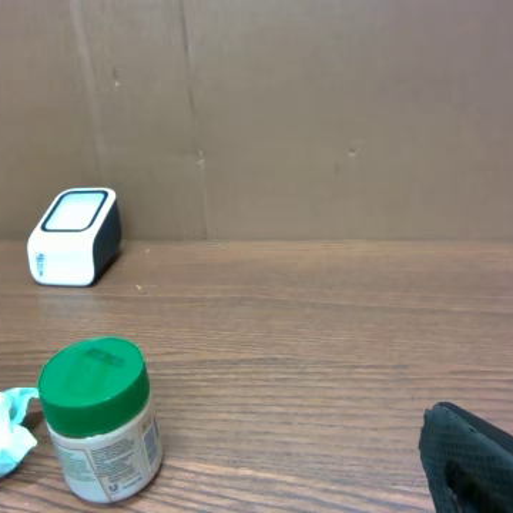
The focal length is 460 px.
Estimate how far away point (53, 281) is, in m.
0.57
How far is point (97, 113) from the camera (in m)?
0.63
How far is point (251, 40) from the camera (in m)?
0.54
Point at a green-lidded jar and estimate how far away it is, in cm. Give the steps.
Position in the image: (94, 379)
Edge pixels: (50, 430), (153, 410)
Size in the image = sqrt((153 - 50)^2 + (430 - 410)^2) = 105 px
Physical size ≈ 6.1 cm
Distance from the camera = focal length * physical size / size in the image = 460 * 6.1 / 105 = 26.7 cm
